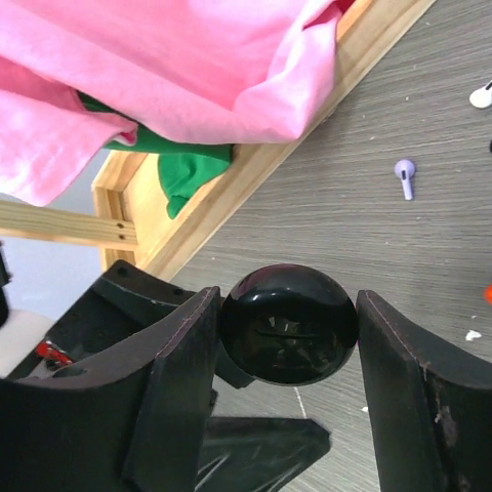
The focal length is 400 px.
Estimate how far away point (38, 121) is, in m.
0.203
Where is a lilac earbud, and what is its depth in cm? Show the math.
Location: (404, 168)
Edges: (405, 160), (405, 198)
Size in pixels = 198 - 160 = 38 px
Physical size ≈ 3.0 cm
Distance = focal length * physical size / size in pixels = 400 * 3.0 / 38 = 31.6 cm
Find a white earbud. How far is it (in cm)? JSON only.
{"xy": [481, 97], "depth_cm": 28.2}
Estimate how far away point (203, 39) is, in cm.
35.9
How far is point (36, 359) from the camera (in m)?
0.180
